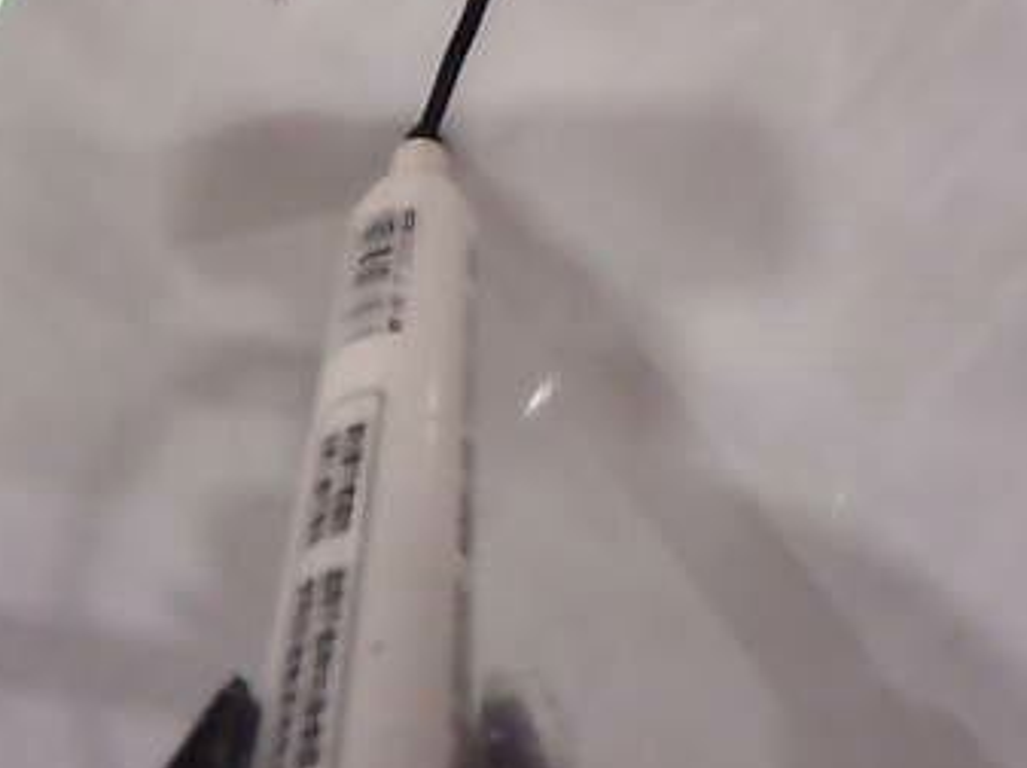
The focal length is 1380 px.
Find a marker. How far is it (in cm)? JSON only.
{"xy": [382, 480], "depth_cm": 10.8}
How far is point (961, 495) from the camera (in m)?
0.176
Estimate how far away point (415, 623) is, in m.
0.096
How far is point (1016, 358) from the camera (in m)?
0.167
